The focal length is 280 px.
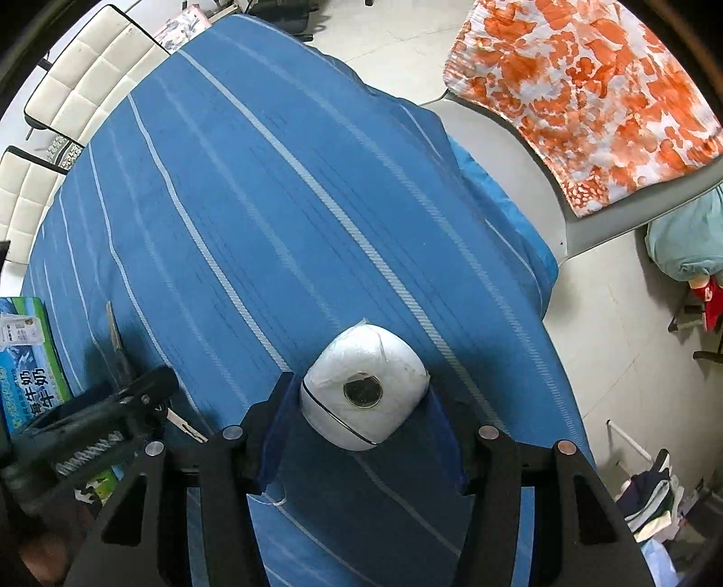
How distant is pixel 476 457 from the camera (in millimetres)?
68

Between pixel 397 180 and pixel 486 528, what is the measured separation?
0.138 meters

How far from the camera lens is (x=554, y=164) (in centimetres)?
34.9

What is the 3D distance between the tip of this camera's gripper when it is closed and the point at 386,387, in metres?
0.029

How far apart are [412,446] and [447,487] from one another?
36mm

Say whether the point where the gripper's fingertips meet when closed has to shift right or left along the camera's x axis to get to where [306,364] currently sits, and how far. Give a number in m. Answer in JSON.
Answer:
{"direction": "left", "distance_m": 0.026}

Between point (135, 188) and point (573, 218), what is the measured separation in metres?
0.586

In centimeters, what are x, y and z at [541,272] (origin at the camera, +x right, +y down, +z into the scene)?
(28.7, -5.5, 37.0)

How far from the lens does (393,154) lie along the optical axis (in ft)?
0.410

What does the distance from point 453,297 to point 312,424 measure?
0.279 feet

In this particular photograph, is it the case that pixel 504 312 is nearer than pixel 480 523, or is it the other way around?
pixel 480 523

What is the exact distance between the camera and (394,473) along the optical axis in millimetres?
128

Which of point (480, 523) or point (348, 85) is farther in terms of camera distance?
point (348, 85)

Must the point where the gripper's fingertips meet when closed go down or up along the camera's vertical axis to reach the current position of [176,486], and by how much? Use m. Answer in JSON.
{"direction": "down", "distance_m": 0.017}

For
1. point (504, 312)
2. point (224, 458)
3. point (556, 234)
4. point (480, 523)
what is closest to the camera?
point (480, 523)

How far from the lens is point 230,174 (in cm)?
13.3

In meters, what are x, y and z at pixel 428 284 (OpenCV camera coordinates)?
(0.032, -0.010, 0.125)

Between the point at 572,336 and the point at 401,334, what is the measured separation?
0.996 metres

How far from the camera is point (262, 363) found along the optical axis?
0.133m

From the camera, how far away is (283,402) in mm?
95

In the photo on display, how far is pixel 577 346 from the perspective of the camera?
77.8 cm

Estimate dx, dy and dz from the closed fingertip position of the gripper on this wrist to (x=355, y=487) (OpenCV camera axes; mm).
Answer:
(-3, 62, 1)

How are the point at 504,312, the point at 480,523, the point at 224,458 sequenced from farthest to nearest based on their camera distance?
the point at 504,312 → the point at 224,458 → the point at 480,523

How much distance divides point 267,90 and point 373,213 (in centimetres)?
11.4

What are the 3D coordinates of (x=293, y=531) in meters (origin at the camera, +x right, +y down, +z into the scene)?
(-0.043, 0.146, 0.134)

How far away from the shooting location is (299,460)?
13.2cm
